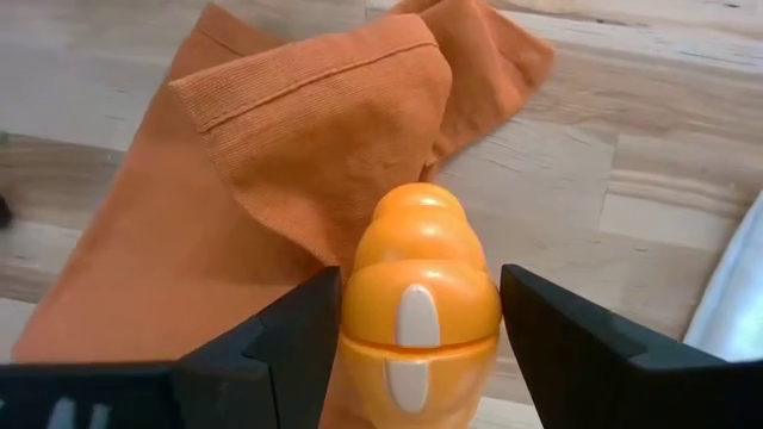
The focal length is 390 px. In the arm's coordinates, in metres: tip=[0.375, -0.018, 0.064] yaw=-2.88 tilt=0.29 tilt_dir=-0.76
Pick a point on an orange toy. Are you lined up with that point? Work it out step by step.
Orange toy: pixel (420, 302)
Where the gripper would land: (427, 280)
Error right in the image ≈ -0.001 m
Error up in the image ≈ 0.001 m
Image right, in the arm's axes = (cos(yaw), sin(yaw)) = (cos(-2.88), sin(-2.88)) = (-0.966, -0.259)
Image up, in the arm's axes = (-sin(yaw), cos(yaw)) = (0.259, -0.966)
Move = error right × image right + error up × image up = -0.001 × (-0.966, -0.259) + 0.001 × (0.259, -0.966) = (0.001, -0.001) m
New position = tip + move = (0.375, -0.018) + (0.001, -0.001) = (0.376, -0.019) m
Distance to move = √(0.001² + (-0.001)²) = 0.001 m
Lined up (within 0.02 m)? 0.001 < 0.02, so yes
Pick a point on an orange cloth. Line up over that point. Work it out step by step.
Orange cloth: pixel (327, 118)
Where the gripper would land: (427, 280)
Error right in the image ≈ -0.032 m
Error up in the image ≈ 0.047 m
Image right, in the arm's axes = (cos(yaw), sin(yaw)) = (cos(-2.88), sin(-2.88)) = (-0.966, -0.259)
Image up, in the arm's axes = (-sin(yaw), cos(yaw)) = (0.259, -0.966)
Move = error right × image right + error up × image up = -0.032 × (-0.966, -0.259) + 0.047 × (0.259, -0.966) = (0.043, -0.037) m
New position = tip + move = (0.375, -0.018) + (0.043, -0.037) = (0.418, -0.055) m
Distance to move = √(0.043² + (-0.037)²) = 0.057 m
Lined up before moving (within 0.02 m)? 0.057 ≥ 0.02, so no
